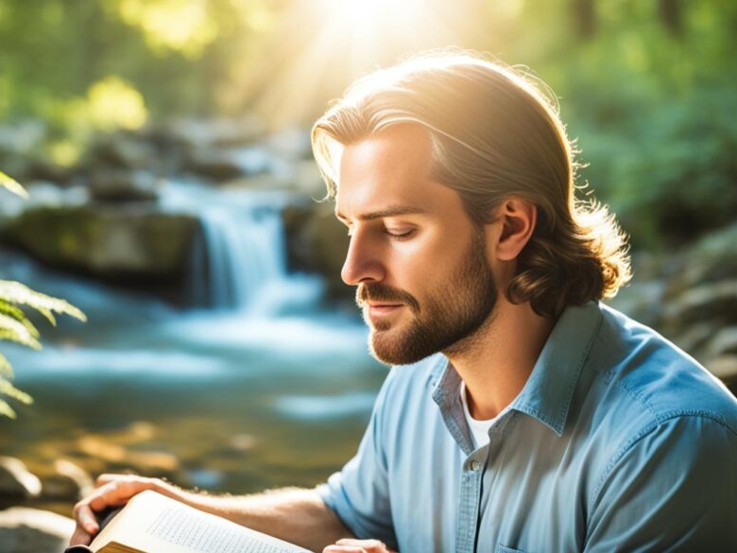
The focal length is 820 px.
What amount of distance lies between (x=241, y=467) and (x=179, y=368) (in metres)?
3.26

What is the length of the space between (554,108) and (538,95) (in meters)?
0.22

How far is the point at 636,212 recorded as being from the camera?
427 inches

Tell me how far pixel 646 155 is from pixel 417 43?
51.6 feet

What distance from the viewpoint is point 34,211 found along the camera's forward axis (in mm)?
11732

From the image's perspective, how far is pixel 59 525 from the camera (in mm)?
3400

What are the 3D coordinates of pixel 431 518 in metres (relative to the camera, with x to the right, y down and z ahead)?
(0.16, 0.62, 2.12)

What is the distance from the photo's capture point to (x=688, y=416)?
5.21 feet

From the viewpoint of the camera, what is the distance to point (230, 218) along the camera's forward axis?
13.1 meters

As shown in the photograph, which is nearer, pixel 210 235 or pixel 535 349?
pixel 535 349

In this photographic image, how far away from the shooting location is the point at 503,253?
2.03 m

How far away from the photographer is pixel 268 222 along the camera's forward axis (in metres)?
13.3

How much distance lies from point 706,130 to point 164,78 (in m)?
34.0

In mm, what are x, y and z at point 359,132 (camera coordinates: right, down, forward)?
(-22, -353, 2023)

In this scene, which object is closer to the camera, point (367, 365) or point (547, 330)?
point (547, 330)

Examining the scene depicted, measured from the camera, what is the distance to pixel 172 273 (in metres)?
12.2

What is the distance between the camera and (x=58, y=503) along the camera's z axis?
14.7 ft

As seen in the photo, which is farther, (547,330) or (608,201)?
(608,201)

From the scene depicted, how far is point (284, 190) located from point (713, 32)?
27.0 feet

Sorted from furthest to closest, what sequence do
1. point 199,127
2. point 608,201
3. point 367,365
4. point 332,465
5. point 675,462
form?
point 199,127, point 608,201, point 367,365, point 332,465, point 675,462

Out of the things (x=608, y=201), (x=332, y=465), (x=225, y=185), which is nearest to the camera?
(x=332, y=465)

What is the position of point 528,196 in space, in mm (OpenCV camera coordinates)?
(389, -196, 2025)

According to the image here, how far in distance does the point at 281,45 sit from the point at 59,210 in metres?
23.5
